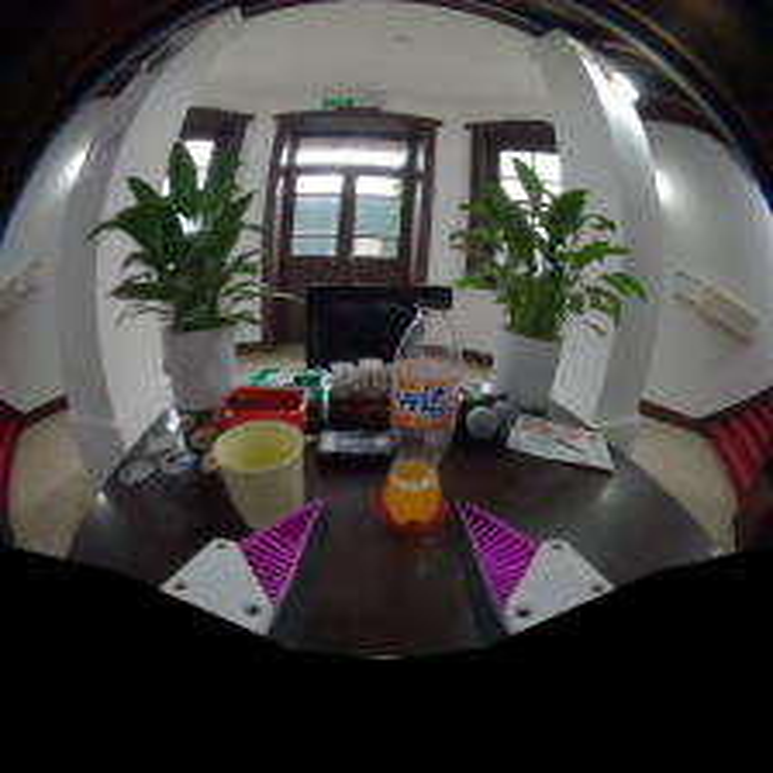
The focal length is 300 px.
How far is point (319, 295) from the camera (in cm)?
102.3
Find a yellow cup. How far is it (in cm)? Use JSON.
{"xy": [246, 481], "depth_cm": 23.8}
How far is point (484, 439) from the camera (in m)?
0.50
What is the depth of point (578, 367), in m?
1.22
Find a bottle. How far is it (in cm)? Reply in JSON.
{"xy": [429, 360], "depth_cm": 23.2}
